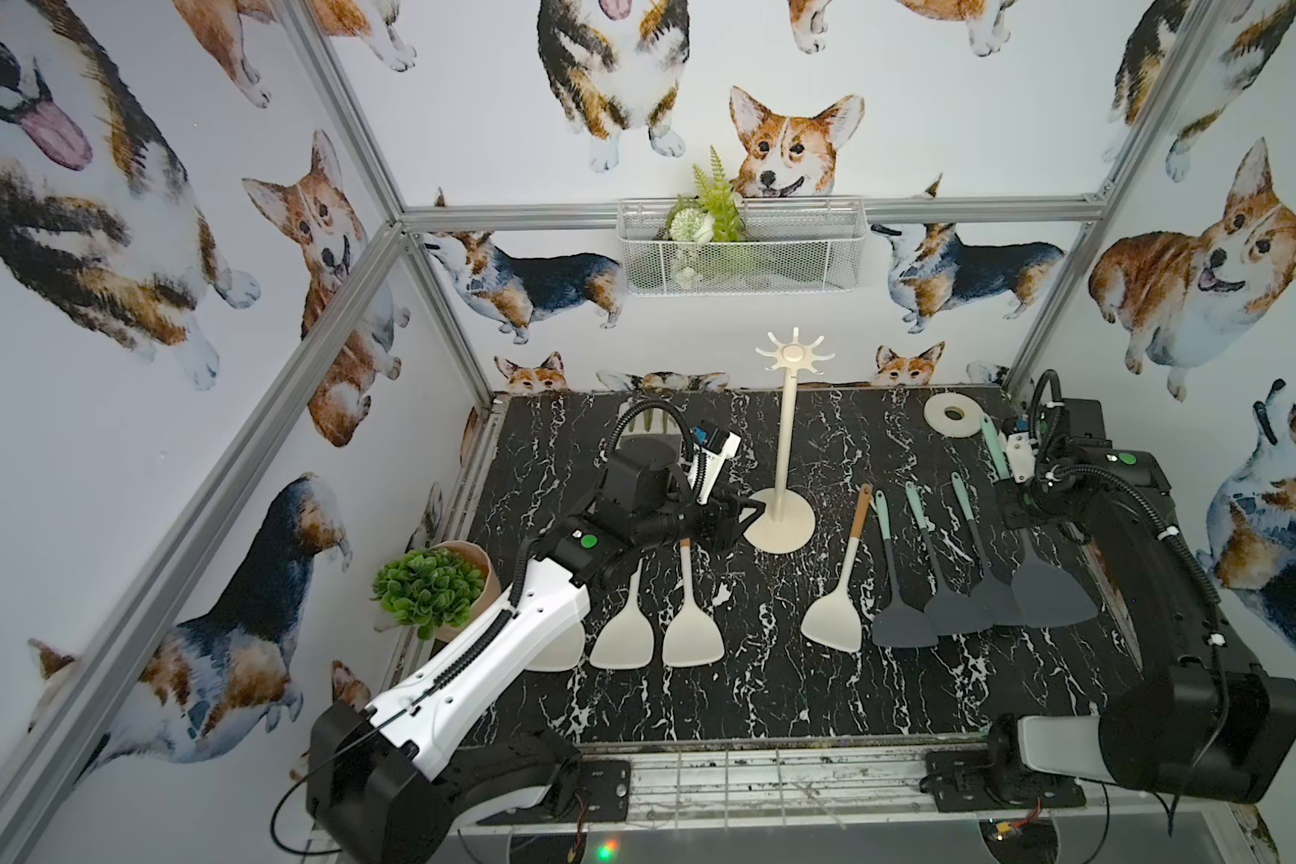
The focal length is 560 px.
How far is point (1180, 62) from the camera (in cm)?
77.8
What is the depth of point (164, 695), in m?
0.537
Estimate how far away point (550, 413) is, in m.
1.211
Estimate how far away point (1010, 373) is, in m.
1.240
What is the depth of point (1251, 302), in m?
0.722
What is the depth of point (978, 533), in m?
1.010
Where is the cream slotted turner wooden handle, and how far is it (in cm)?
(835, 621), 88.9 cm
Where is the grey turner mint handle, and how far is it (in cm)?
(944, 610), 92.2 cm
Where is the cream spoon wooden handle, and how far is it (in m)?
(564, 652), 0.845 m
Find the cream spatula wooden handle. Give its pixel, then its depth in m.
(627, 639), 0.870 m
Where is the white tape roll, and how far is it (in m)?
(949, 414), 1.190 m
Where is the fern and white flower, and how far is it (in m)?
(712, 215), 0.831 m
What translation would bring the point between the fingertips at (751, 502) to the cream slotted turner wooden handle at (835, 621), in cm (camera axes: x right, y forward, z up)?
14.1, 15.1, -20.7
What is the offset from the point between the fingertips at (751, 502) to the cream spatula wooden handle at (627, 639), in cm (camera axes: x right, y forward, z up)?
-18.8, 13.2, -23.0
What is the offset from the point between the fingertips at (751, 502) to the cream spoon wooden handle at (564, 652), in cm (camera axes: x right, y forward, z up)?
-27.9, 10.7, -24.0
